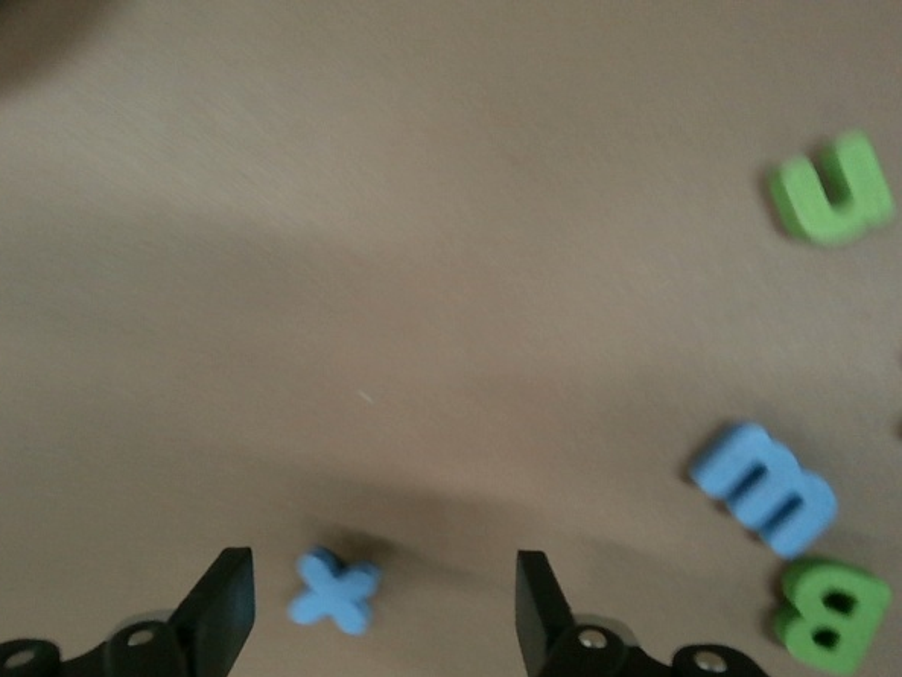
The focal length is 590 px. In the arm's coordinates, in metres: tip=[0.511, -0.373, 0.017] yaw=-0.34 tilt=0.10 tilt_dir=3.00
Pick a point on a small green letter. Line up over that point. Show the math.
Small green letter: at (829, 622)
Spot straight below the gripper: (395, 558)
Error right in the picture ≈ 0.127 m
Error up in the picture ≈ -0.014 m
Picture right, in the arm's axes = (cos(yaw), sin(yaw)) = (cos(-0.34), sin(-0.34)) = (0.943, -0.333)
Picture up, in the arm's axes = (-sin(yaw), cos(yaw)) = (0.333, 0.943)
Move = error right · picture right + error up · picture up = 0.127 · (0.943, -0.333) + (-0.014) · (0.333, 0.943) = (0.115, -0.055) m
Goal = tip + move = (0.511, -0.373) + (0.115, -0.055) = (0.626, -0.428) m
Distance to move = √(0.115² + (-0.055)²) = 0.127 m
Already lined up (within 0.02 m)? 0.127 ≥ 0.02, so no
